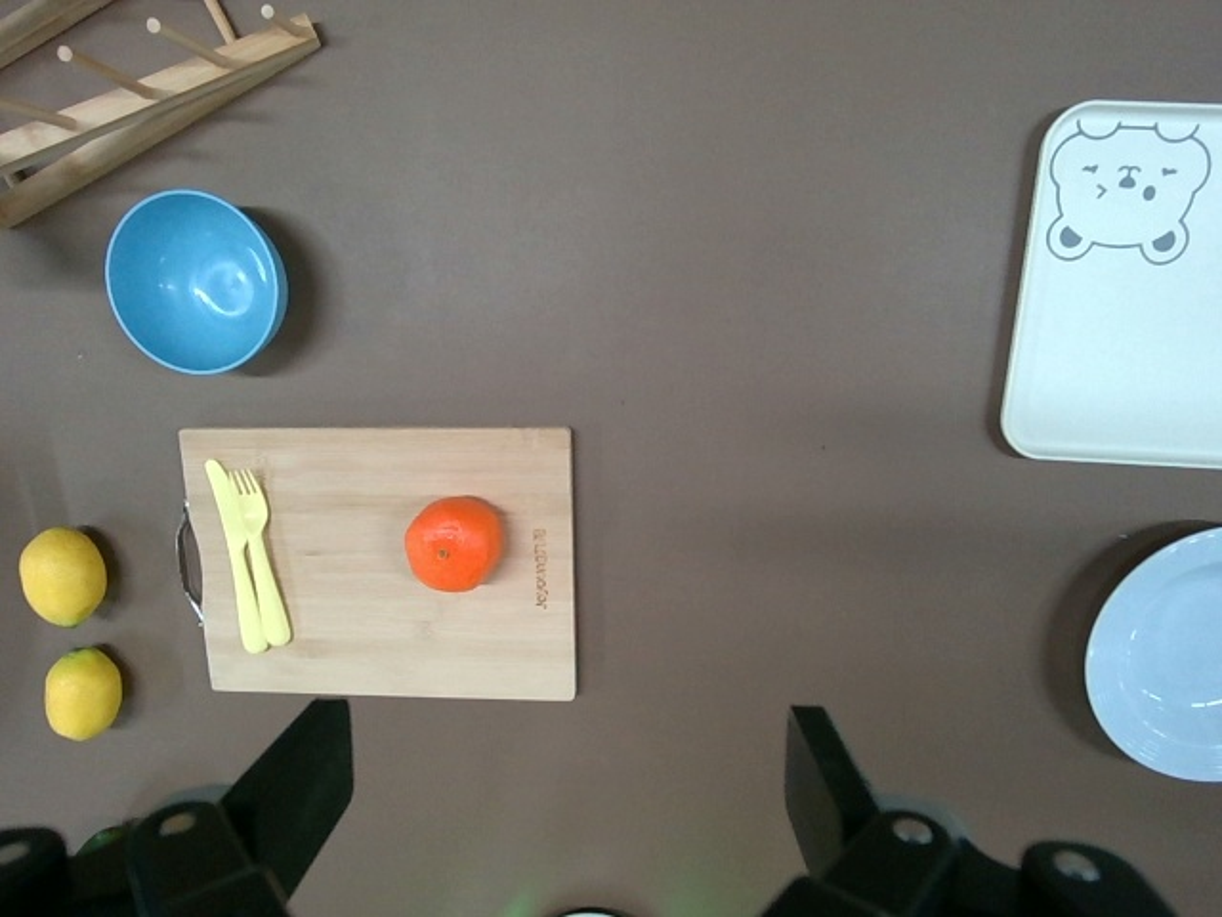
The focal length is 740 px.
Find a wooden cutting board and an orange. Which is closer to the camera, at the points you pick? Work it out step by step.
Wooden cutting board: pixel (375, 631), depth ≈ 64.2 cm
Orange: pixel (455, 535), depth ≈ 56.2 cm
Compare the depths: 56.2 < 64.2
Closer to the camera: orange
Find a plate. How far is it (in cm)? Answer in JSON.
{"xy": [1156, 639], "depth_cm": 60.4}
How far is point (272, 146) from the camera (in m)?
0.581
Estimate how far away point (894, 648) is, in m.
0.632
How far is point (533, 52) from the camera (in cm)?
55.7
